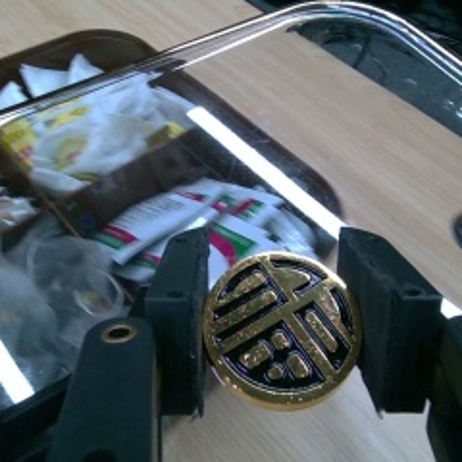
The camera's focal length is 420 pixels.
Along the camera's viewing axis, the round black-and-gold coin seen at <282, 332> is eight centimetres out.
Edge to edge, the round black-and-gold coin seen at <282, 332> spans three centimetres.
